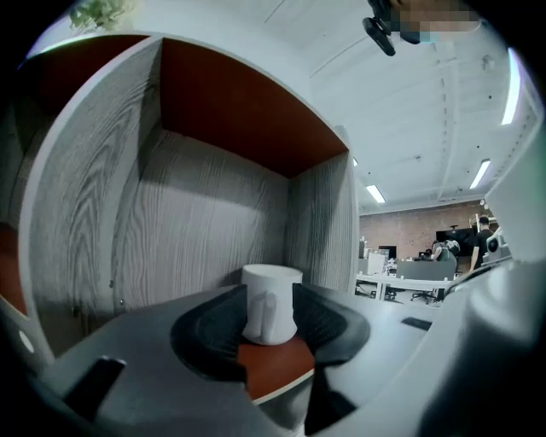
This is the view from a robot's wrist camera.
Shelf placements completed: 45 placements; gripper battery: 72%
> In terms of distance to the camera, which is greater: the white cup at (271, 303) or the spot at (216, 180)?
The spot at (216, 180)
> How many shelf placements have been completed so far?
45 placements
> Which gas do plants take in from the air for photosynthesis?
Carbon dioxide
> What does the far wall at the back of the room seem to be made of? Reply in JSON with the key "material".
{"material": "brick"}
> Distance from the white cup at (271, 303) to the spot at (282, 323)?
Approximately 1.4 in
> If I'm looking through this camera, how far away is the spot at (252, 156)?
Approximately 8.1 in
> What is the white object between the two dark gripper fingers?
It is a white cup or mug.
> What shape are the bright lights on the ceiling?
Long, thin strips
